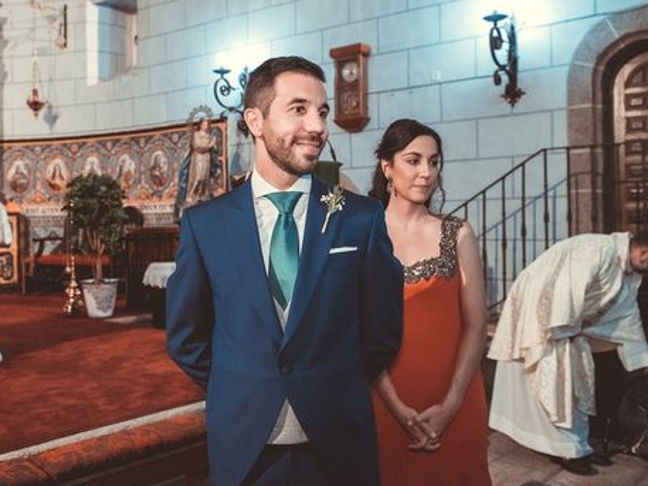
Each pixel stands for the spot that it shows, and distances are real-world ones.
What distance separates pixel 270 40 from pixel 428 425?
725 centimetres

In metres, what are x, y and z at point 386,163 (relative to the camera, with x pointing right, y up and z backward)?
(0.19, 0.24, -2.22)

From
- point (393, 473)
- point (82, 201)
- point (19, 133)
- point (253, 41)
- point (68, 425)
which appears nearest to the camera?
point (393, 473)

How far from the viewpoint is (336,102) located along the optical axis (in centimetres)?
784

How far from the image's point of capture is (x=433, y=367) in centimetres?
208

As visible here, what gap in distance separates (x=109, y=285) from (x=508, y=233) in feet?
13.0

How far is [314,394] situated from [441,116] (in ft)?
20.0

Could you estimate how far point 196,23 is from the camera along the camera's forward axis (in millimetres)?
9246

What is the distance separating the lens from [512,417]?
4.43 m

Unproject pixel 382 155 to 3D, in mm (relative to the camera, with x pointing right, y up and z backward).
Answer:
(177, 269, -2207)

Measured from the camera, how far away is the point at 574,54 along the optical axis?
20.6 feet

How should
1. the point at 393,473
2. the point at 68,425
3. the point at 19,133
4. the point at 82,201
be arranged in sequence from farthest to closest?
1. the point at 19,133
2. the point at 82,201
3. the point at 68,425
4. the point at 393,473

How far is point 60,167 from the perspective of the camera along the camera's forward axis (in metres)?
10.2

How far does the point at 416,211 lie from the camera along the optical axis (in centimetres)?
221

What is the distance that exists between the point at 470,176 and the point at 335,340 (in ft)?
19.1

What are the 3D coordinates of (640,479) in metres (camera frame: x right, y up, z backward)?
(1.68, -1.26, -3.98)

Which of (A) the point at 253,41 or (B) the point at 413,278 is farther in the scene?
(A) the point at 253,41

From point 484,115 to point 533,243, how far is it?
4.22 feet

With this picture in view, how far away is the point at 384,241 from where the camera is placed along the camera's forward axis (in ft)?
4.75

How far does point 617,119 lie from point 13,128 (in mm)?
8302

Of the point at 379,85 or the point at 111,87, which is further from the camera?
the point at 111,87

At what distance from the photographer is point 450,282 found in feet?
6.97

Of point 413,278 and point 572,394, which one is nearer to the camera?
point 413,278
